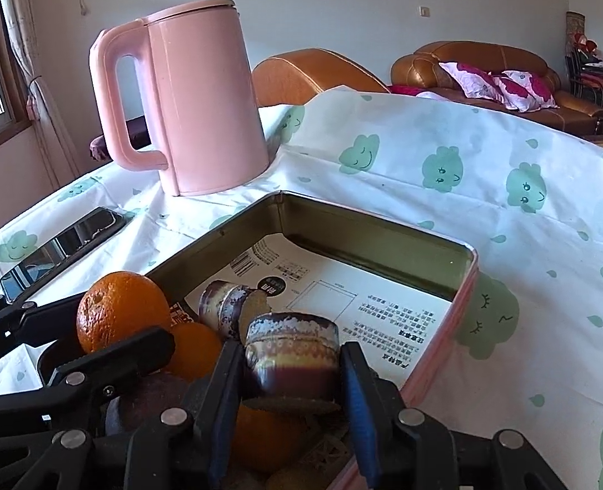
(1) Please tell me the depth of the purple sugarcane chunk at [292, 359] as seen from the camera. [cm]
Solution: 10.1 cm
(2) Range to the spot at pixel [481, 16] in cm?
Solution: 231.6 cm
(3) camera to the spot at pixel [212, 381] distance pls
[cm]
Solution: 9.0 cm
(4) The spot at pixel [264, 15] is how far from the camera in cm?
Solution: 193.8 cm
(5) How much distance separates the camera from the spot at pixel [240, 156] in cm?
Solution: 36.9 cm
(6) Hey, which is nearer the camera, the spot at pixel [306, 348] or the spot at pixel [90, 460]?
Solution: the spot at pixel [90, 460]
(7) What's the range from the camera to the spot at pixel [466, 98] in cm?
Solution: 187.5 cm
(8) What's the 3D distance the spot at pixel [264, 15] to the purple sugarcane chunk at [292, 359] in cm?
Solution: 245.4 cm
